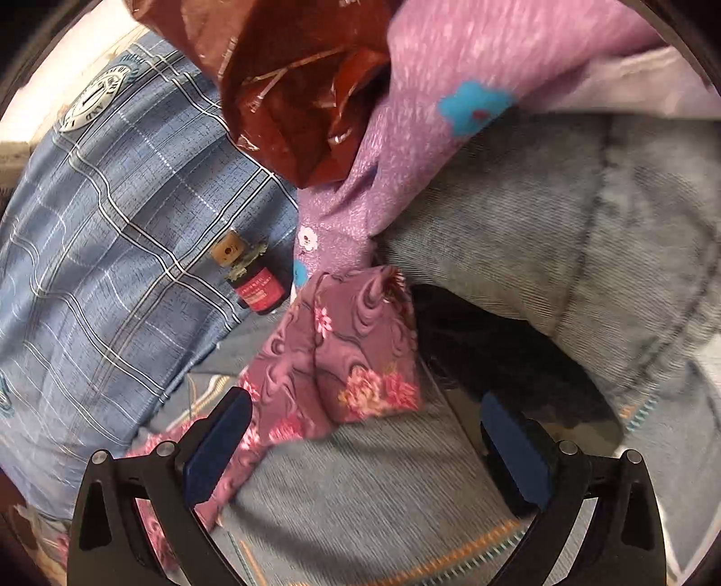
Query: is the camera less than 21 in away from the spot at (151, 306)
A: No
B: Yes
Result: B: Yes
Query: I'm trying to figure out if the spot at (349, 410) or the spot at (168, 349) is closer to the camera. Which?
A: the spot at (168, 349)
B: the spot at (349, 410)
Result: B: the spot at (349, 410)
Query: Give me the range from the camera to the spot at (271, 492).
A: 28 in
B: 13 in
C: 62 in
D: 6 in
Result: D: 6 in
